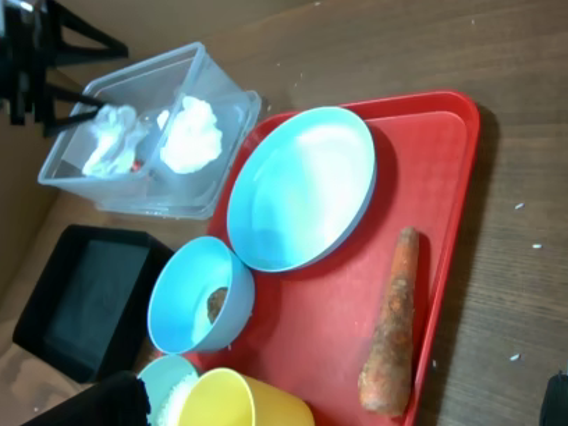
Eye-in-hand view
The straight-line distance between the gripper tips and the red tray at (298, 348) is 30.9 centimeters.
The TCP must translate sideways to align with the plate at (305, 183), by 4.1 centimeters left.
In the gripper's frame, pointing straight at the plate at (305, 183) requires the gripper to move down.
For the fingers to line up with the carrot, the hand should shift 2.8 centimeters right.
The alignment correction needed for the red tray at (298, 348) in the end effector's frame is 3.9 centimeters left and 18.6 centimeters down.
